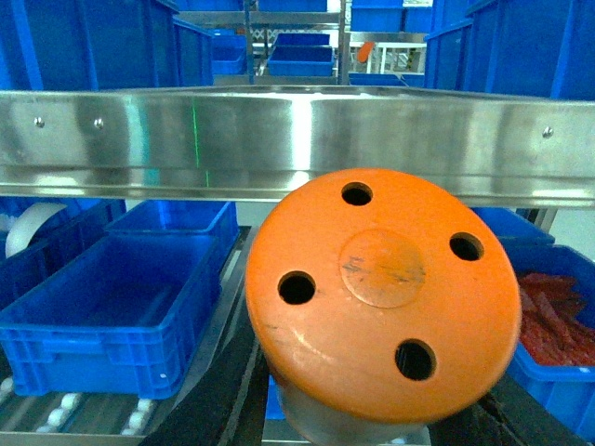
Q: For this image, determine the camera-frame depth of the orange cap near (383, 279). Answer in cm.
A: About 6.3 cm from the camera.
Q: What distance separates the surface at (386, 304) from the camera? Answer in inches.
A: Looks like 2.5 in.
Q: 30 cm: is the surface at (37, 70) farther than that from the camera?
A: Yes.
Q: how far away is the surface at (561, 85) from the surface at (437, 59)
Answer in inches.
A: Just about 25.7 in.
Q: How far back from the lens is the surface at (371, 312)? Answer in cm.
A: The depth is 6.2 cm.
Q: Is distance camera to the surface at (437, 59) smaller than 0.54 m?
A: No.
